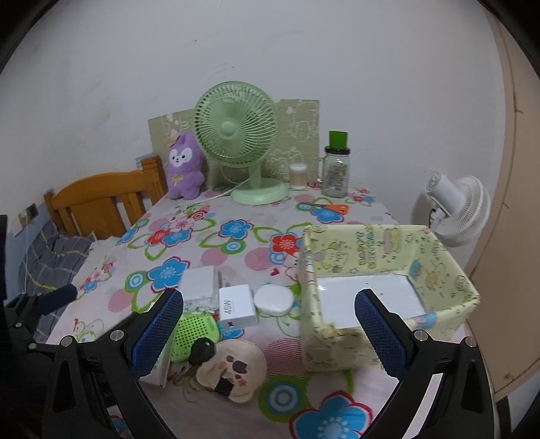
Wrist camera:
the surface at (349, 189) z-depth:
618 millimeters
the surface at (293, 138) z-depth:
623 millimeters
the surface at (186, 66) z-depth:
481 millimeters
